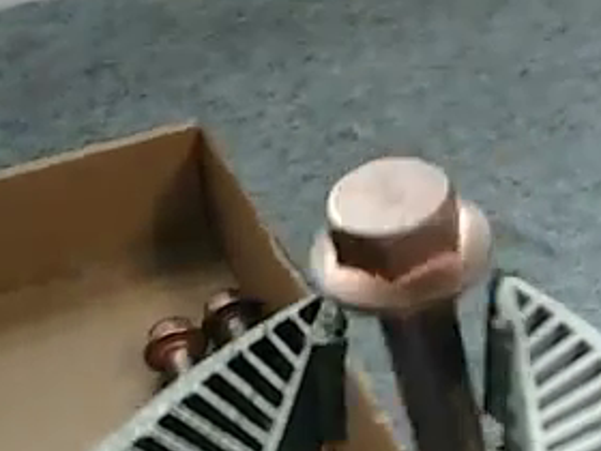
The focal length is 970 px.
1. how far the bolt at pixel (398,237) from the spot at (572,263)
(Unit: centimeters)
26.2 cm
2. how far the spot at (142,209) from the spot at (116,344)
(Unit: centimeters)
4.8 cm
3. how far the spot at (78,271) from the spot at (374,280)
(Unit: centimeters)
25.9 cm
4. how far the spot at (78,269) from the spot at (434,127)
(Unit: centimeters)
15.7 cm
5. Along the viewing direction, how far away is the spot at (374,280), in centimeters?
10.9 cm
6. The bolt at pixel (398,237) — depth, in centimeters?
10.4 cm
